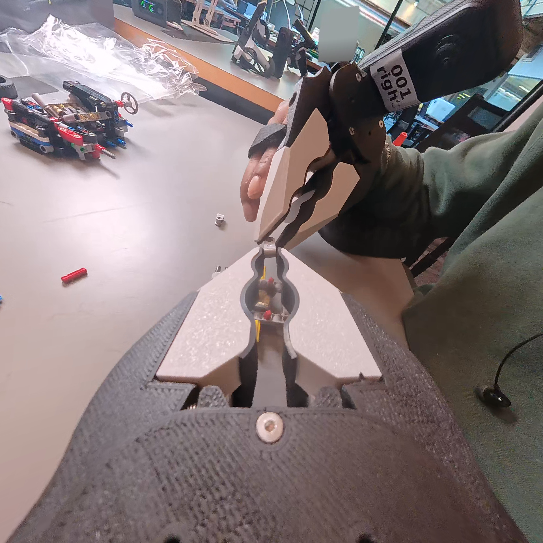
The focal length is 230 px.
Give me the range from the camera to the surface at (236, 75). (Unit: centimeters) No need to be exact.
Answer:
53
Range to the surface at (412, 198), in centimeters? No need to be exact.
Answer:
34
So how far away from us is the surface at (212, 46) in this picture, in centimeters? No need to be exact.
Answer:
69
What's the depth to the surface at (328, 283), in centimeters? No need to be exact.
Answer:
10
